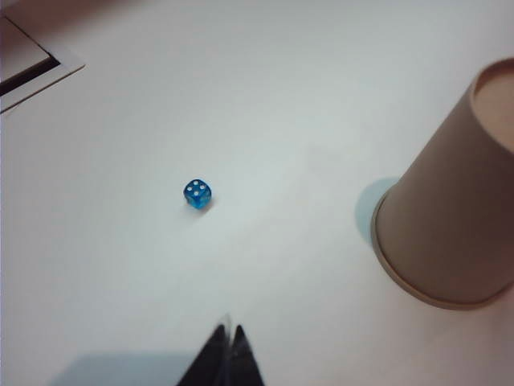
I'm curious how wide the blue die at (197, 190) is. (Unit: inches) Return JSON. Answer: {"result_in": 0.6}
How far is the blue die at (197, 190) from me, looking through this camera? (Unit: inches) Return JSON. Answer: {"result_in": 7.9}
